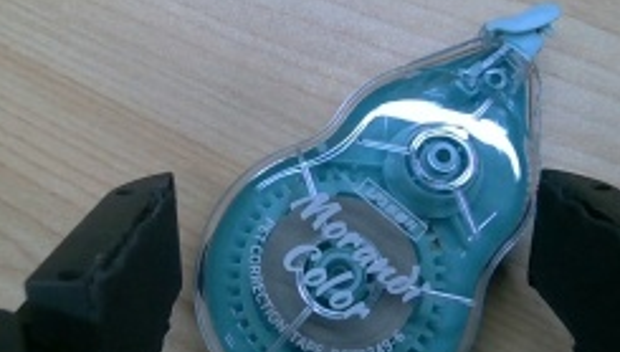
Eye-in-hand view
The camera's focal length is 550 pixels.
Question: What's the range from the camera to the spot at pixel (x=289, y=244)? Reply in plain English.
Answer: 9.7cm from the camera.

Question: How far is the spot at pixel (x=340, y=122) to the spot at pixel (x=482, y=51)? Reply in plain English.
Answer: Close to 3.1cm.

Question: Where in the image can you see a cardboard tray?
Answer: The camera can't see the cardboard tray from here.

